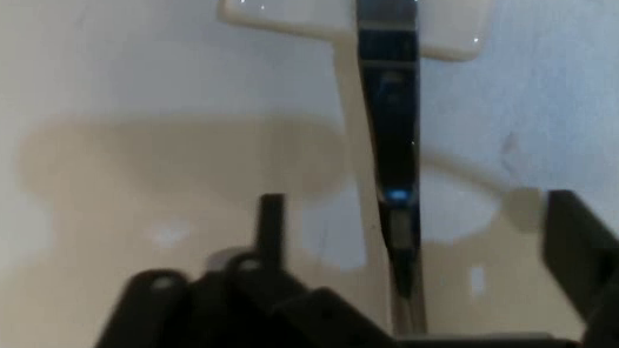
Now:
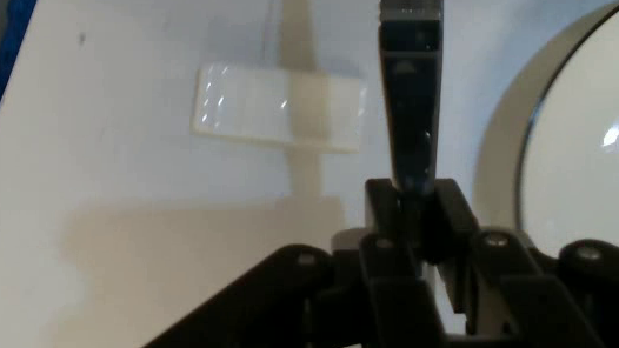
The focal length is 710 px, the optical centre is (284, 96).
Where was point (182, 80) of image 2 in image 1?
out of view
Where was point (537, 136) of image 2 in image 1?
out of view
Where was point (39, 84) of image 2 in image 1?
out of view
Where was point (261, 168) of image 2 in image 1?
[326, 76]
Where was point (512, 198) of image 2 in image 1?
out of view
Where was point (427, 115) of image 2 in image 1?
moved
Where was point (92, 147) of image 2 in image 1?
[75, 35]
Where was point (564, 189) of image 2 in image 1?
out of view
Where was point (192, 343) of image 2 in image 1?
on the gripper
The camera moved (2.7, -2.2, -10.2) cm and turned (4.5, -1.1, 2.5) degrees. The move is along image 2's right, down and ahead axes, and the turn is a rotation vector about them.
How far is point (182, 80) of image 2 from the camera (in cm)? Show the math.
Same point in image 1: out of view, so can't triangulate
Depth by eye ≈ 32.1 cm
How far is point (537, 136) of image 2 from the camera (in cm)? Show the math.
Same point in image 1: out of view, so can't triangulate
Depth by eye ≈ 29.5 cm
